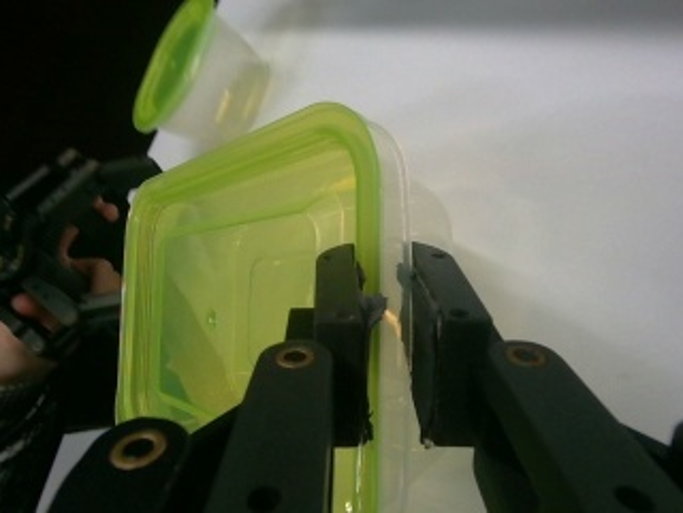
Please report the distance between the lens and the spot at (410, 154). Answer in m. About 0.204 m.
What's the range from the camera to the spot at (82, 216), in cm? About 30.5 cm.
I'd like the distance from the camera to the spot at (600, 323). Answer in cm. About 13.0 cm.
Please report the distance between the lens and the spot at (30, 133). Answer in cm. About 77.9 cm.
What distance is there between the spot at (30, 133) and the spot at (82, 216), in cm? About 62.0 cm.
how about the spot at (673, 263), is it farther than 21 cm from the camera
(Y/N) N.
